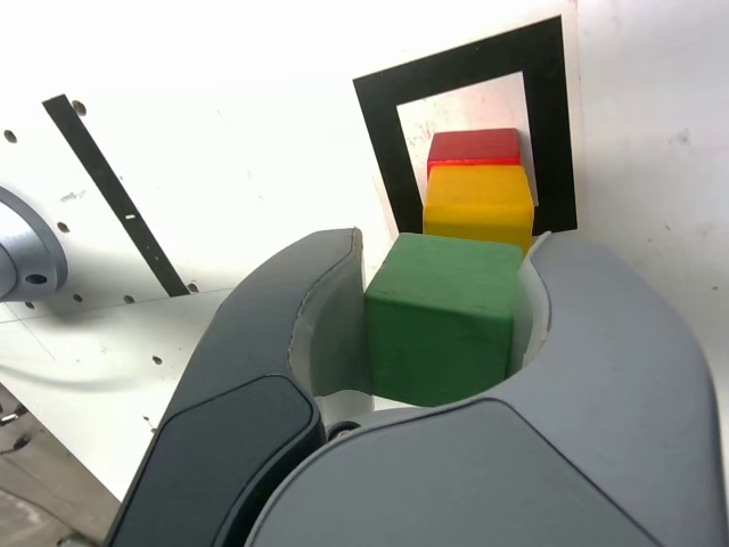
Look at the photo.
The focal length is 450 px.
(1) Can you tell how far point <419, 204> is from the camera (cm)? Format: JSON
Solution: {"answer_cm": 25.4}
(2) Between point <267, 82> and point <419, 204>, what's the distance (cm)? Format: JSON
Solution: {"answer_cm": 10.5}
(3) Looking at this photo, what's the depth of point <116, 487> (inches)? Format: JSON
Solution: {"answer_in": 22.1}
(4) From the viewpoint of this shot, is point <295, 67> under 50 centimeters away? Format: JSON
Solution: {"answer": true}
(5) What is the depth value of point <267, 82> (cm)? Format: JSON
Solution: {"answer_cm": 23.3}
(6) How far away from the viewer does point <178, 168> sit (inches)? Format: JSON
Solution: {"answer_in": 10.8}
